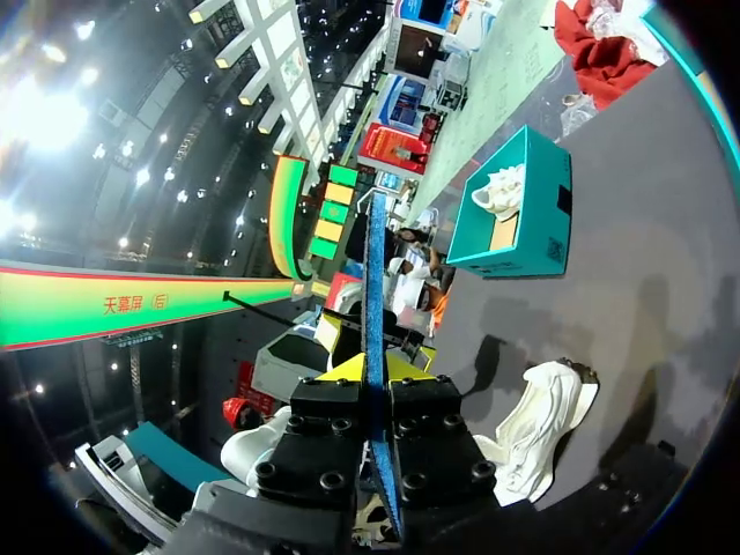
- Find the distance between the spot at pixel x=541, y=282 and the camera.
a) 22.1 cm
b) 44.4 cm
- b) 44.4 cm
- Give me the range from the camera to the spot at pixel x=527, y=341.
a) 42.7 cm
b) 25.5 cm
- a) 42.7 cm
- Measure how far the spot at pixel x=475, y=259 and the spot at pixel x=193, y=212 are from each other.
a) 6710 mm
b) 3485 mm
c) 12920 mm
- a) 6710 mm
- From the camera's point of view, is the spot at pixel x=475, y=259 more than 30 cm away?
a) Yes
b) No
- a) Yes
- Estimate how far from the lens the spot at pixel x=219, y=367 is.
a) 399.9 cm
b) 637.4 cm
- b) 637.4 cm
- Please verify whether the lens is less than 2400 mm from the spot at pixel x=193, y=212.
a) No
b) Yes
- a) No
